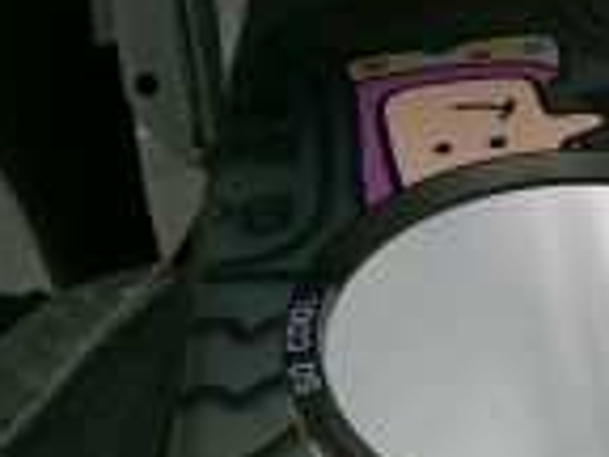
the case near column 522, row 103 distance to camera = 12.1 cm
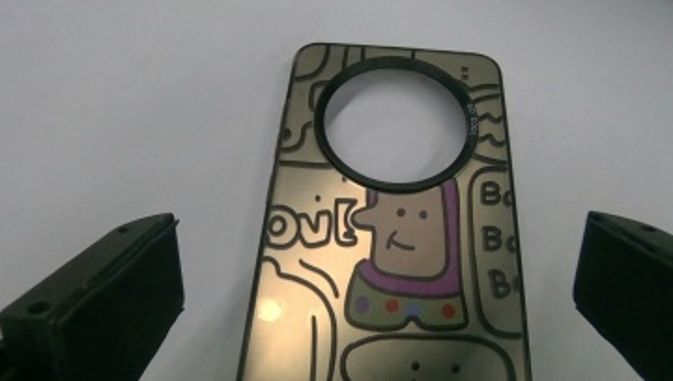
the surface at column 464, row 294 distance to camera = 11.6 cm
